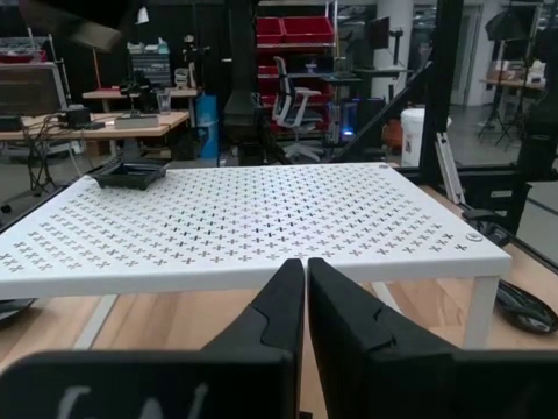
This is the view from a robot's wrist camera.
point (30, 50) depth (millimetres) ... 3758
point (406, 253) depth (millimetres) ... 218
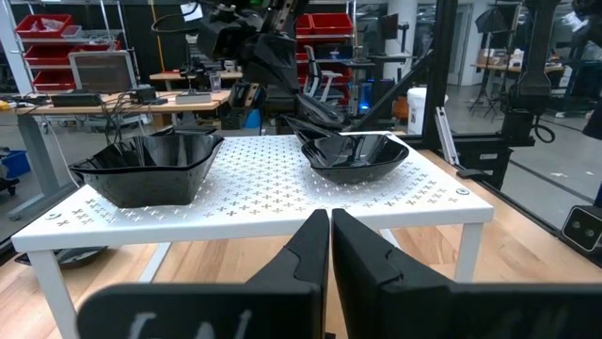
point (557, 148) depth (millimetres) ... 3412
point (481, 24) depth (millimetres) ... 3608
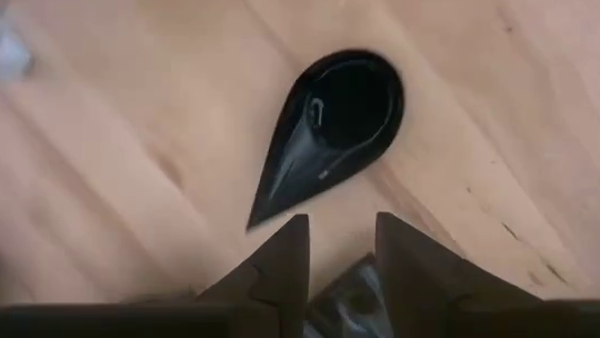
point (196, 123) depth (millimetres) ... 187
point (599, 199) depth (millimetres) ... 161
